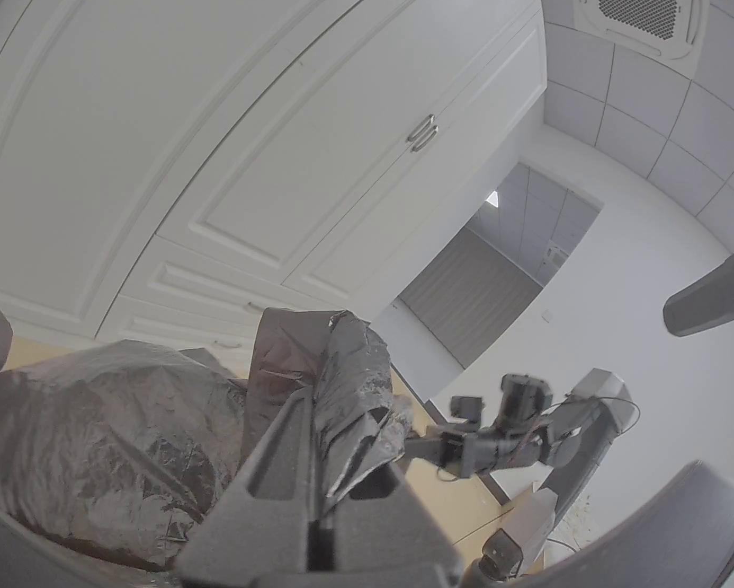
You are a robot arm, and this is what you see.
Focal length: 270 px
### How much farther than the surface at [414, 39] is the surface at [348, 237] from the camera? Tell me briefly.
14.2 inches behind.

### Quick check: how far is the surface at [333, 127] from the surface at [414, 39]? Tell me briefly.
Somewhere around 11.4 inches.

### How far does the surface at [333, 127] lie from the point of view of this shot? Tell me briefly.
Approximately 20.5 inches.

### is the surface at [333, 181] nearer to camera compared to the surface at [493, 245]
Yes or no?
yes

